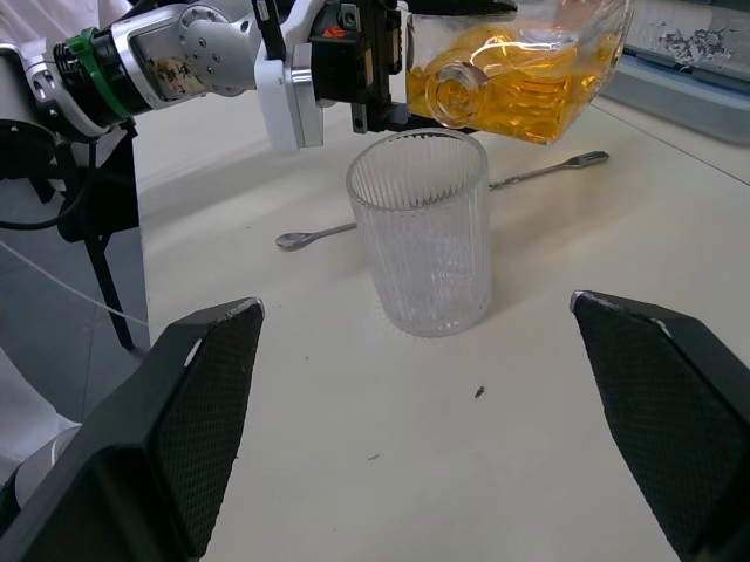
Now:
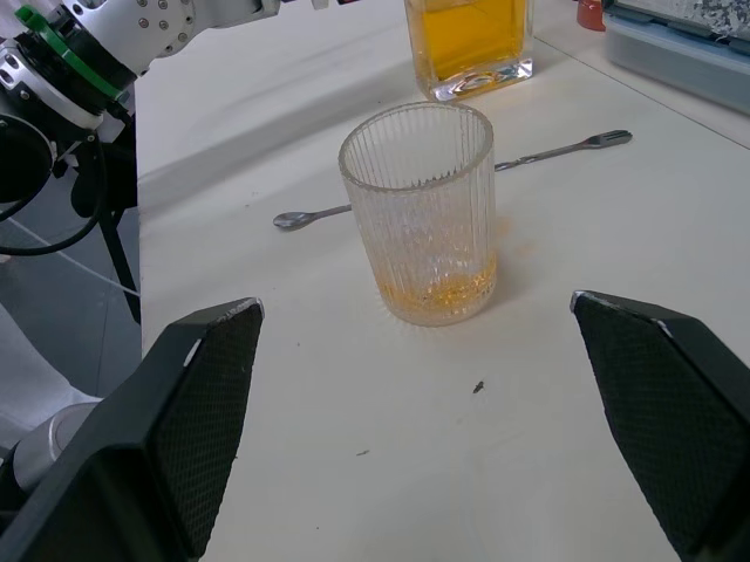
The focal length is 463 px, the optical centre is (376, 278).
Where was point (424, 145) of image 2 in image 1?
[422, 168]
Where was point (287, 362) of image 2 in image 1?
[296, 374]
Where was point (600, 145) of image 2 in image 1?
[580, 165]
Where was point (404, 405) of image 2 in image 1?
[411, 411]
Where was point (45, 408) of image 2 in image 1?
[31, 436]
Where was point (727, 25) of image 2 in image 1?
[689, 56]
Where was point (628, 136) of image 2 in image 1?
[606, 156]
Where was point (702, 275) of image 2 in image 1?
[679, 283]
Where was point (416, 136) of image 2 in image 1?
[414, 160]
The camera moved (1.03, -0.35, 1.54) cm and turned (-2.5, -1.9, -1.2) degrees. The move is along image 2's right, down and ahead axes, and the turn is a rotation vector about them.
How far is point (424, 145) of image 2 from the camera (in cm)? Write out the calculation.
Match in image 1: (422, 168)
Lens distortion: small
Corrected for the turn = (422, 168) rotated by (2.5, 1.9, 1.2) degrees = (441, 147)
Shift in x = 441 - 424 = 17 px
Pixels from centre = 441 - 376 = 65 px
Depth = (focal length * move right - pixels from centre * move ahead) / shift = (463 * 1.03 - 65 * 1.54) / 17 = (476.89 - 100.1) / 17 = 376.79 / 17 = 22.2 cm
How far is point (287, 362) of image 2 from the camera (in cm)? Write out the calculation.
Match in image 1: (296, 374)
Lens distortion: small
Corrected for the turn = (296, 374) rotated by (2.5, 1.9, 1.2) degrees = (311, 351)
Shift in x = 311 - 287 = 24 px
Pixels from centre = 311 - 376 = -65 px
Depth = (focal length * move right - pixels from centre * move ahead) / shift = (463 * 1.03 - (-65) * 1.54) / 24 = (476.89 - (-100.1)) / 24 = 576.99 / 24 = 24.0 cm
